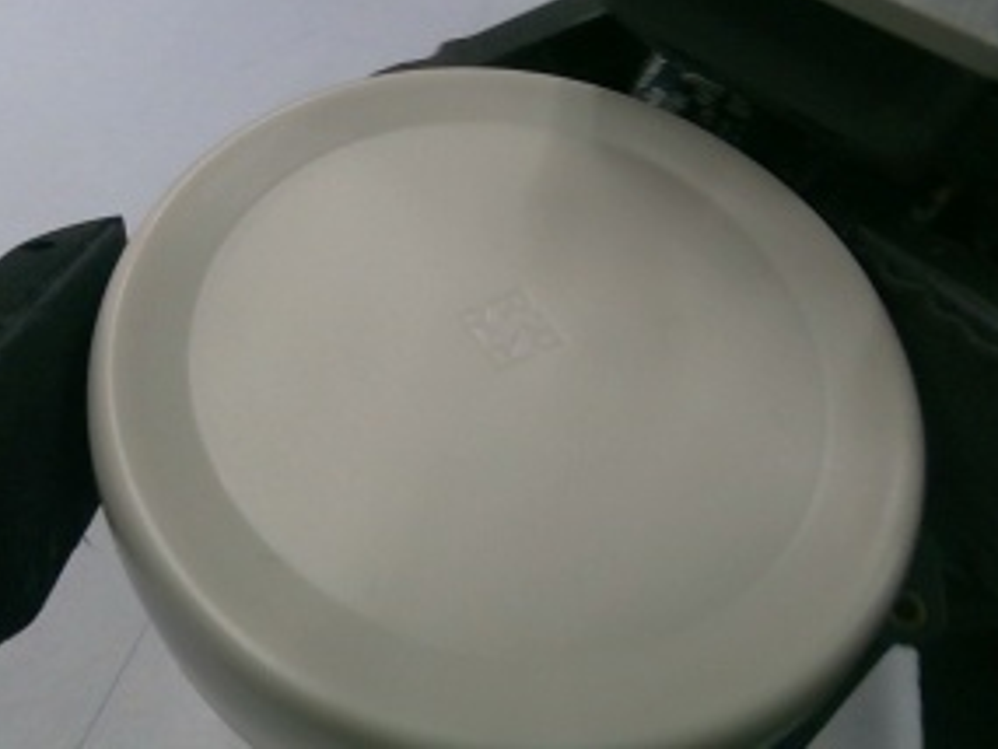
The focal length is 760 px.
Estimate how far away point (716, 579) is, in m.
0.063
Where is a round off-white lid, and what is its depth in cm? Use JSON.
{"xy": [502, 411], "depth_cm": 7.0}
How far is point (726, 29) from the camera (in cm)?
9.0
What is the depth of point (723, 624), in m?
0.061
